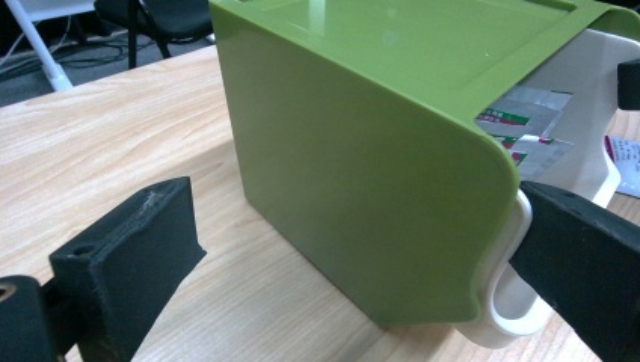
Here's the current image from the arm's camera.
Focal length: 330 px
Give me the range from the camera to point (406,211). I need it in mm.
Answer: 110 millimeters.
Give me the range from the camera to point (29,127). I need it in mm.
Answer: 275 millimeters.
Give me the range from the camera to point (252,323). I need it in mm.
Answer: 171 millimeters.
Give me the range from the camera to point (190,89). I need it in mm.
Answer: 323 millimeters.
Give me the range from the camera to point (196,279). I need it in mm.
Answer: 186 millimeters.
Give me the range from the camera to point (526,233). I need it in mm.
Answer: 78 millimeters.
